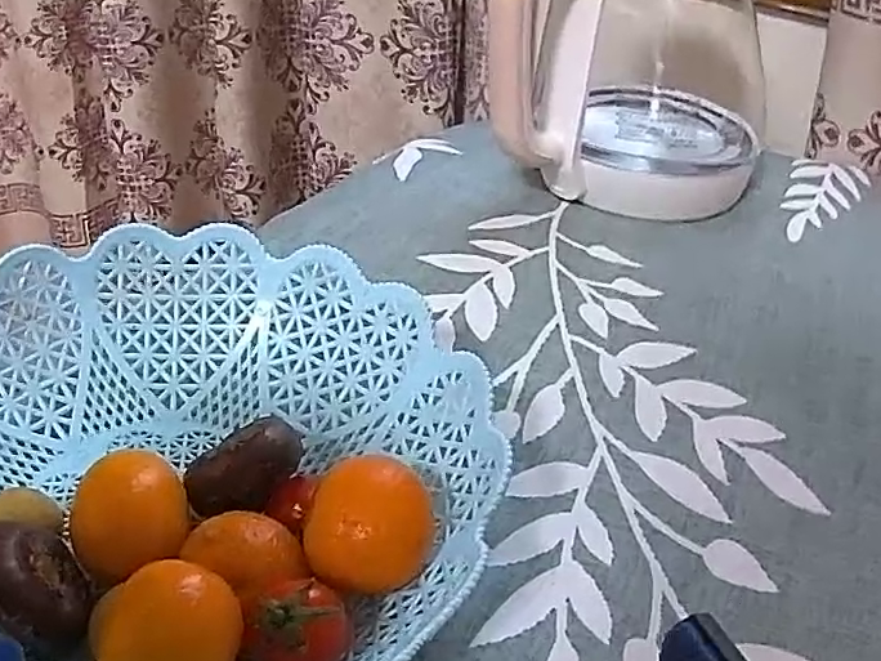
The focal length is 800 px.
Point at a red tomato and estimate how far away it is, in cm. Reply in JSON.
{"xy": [295, 641], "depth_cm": 19.0}
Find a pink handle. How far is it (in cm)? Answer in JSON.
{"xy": [510, 35], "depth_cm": 38.2}
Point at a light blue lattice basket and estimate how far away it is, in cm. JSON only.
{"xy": [159, 338], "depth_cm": 31.2}
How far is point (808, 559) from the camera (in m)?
0.239
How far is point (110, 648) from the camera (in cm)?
18.0
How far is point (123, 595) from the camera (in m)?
0.186
